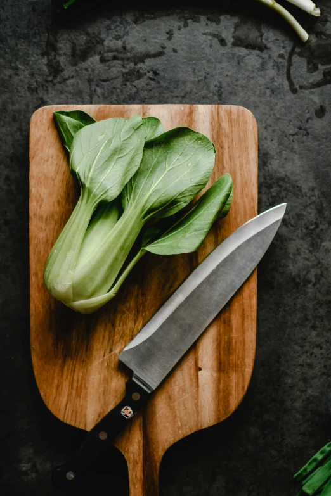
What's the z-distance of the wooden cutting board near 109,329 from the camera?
Roughly 0.584m from the viewpoint.
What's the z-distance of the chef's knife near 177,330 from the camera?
Roughly 0.573m from the viewpoint.
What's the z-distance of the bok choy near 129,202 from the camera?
Roughly 0.562m from the viewpoint.
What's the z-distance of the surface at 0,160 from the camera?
Roughly 0.619m from the viewpoint.
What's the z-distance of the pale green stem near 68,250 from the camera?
Roughly 0.544m from the viewpoint.
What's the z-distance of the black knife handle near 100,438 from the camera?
Roughly 0.563m from the viewpoint.
